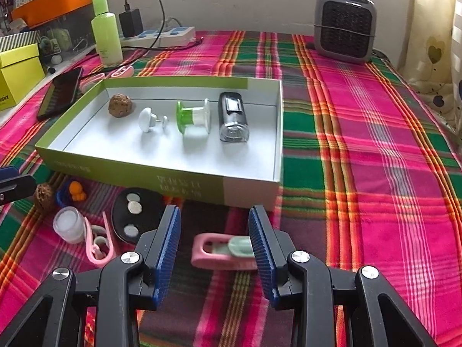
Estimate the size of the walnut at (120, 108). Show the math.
Physical size ≈ 2.9 cm
Endpoints: (120, 93), (120, 117)
Apparent size = 117 − 93 = 24 px
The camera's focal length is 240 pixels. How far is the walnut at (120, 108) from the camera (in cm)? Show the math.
Distance = focal length × physical size / apparent size = 240 × 2.9 / 24 = 29.0 cm
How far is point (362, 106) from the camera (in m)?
0.267
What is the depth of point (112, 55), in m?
0.419
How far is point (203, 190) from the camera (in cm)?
17.1
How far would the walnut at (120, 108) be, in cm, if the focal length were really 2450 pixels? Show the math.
Distance = focal length × physical size / apparent size = 2450 × 2.9 / 24 = 296.0 cm
